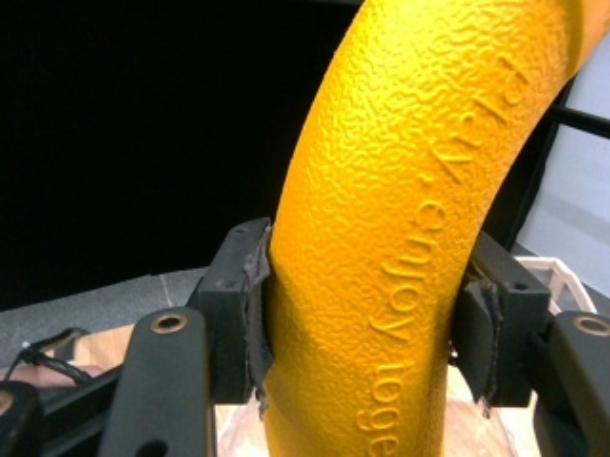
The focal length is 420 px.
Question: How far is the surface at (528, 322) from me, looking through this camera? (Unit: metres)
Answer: The camera is 0.069 m from the surface at (528, 322).

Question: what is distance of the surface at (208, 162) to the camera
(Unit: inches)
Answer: I'd estimate 47.2 in.

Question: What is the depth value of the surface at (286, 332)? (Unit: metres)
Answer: I'd estimate 0.081 m.

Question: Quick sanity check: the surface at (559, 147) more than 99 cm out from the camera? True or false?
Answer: true

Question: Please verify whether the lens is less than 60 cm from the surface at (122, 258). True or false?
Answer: false

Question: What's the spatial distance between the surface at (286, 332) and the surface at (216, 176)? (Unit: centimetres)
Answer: roughly 119.2 cm

